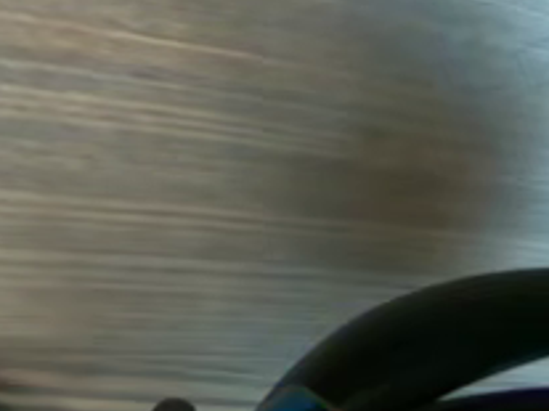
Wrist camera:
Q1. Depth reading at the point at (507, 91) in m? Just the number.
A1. 0.205

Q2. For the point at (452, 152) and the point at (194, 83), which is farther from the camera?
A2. point at (452, 152)

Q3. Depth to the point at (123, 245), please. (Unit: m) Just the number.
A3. 0.182

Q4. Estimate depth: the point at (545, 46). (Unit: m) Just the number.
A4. 0.204

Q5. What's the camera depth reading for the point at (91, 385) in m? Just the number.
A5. 0.191

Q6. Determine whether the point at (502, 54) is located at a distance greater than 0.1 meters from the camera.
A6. Yes

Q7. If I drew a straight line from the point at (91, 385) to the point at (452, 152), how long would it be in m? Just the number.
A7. 0.098

